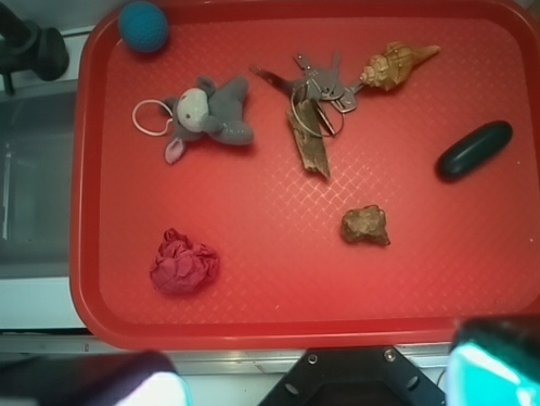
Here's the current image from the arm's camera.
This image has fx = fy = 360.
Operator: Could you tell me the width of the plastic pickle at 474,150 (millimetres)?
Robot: ~28 millimetres
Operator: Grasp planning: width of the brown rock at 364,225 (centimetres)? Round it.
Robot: ~4 centimetres
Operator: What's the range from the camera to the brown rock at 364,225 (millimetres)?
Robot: ~297 millimetres
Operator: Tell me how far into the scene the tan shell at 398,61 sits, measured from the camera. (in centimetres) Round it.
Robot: ~31 centimetres
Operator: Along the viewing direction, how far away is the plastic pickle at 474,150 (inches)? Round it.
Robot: ~12 inches
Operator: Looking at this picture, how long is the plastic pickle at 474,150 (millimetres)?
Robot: ~78 millimetres
